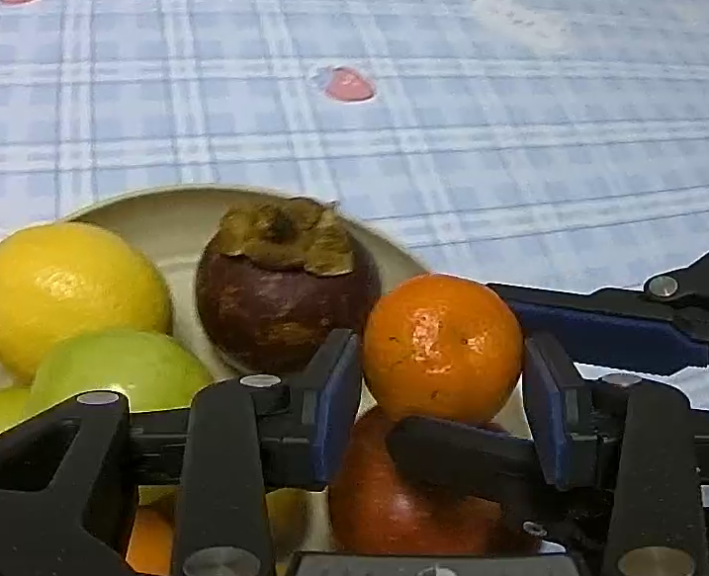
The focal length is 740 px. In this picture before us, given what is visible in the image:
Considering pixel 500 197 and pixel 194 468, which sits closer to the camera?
pixel 194 468

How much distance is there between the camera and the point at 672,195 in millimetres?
337

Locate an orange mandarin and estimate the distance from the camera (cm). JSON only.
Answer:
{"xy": [443, 347], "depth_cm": 14.7}

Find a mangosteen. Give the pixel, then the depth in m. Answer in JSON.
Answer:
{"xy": [285, 297], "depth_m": 0.197}

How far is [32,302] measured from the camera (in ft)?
0.587

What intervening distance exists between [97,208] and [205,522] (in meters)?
0.166

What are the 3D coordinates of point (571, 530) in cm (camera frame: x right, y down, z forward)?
(3.7, 4.4, 12.5)

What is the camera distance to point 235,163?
286 mm

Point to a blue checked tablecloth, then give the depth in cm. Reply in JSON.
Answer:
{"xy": [354, 100], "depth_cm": 32.4}

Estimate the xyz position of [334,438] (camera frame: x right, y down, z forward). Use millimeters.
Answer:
(-3, 24, 115)

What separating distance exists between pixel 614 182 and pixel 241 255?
206 millimetres

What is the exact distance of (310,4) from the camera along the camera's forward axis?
357 mm

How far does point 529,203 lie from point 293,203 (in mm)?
140

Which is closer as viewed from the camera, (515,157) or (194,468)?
(194,468)

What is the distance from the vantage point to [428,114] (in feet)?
1.085

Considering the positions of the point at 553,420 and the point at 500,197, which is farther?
the point at 500,197

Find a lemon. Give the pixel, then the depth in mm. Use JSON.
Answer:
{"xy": [67, 288], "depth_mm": 183}

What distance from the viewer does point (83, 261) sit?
0.613ft

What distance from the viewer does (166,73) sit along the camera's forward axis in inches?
12.05

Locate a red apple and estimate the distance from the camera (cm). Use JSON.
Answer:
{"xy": [413, 505], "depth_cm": 16.8}

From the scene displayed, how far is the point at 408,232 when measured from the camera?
28.8 centimetres

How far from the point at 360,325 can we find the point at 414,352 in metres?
0.061
